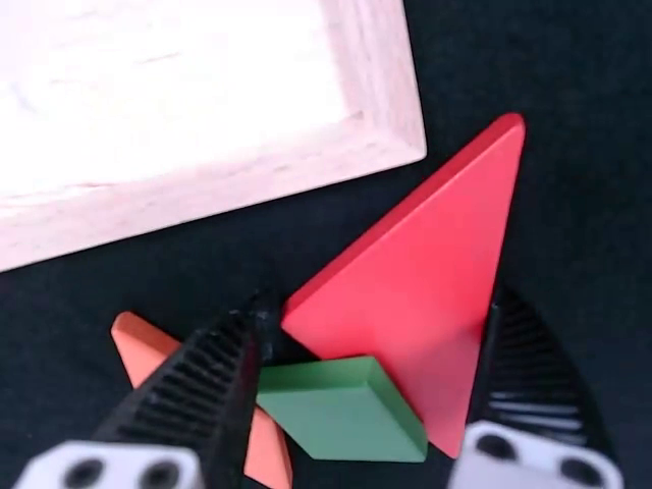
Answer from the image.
Please tell me whether the spot at (271, 184) or the spot at (494, 460) is farther from the camera.
Answer:
the spot at (271, 184)
How far off is the spot at (139, 179) from whoever took this picture? Use cm.
Answer:
10.5 cm
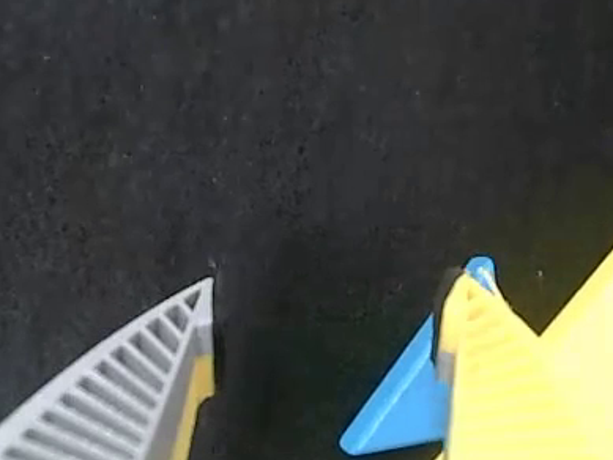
How far off is the small blue triangle located at (412, 399) from whoever took this picture? Use cm.
Answer:
13.9 cm
